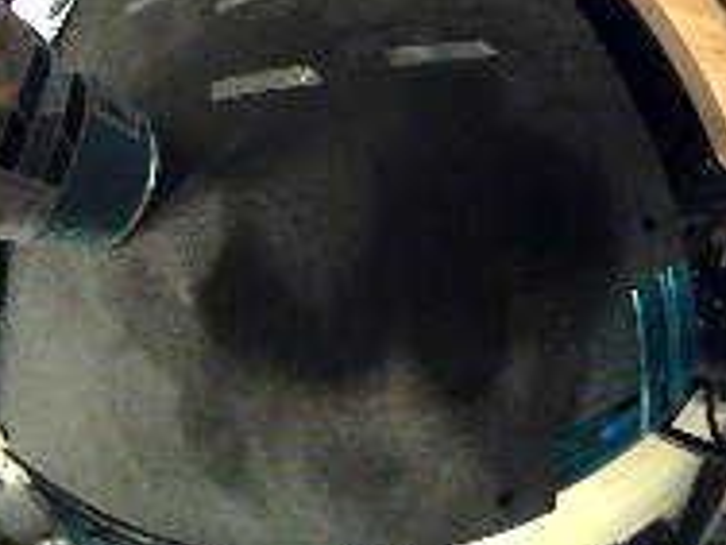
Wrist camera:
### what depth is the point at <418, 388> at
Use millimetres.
~100 millimetres.

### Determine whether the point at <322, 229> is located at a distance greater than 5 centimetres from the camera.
Yes.

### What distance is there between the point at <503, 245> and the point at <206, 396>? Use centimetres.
~12.4 centimetres.

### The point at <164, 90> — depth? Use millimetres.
~101 millimetres.

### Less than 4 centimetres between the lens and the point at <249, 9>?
No.

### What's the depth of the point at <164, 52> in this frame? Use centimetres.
~10.1 centimetres.

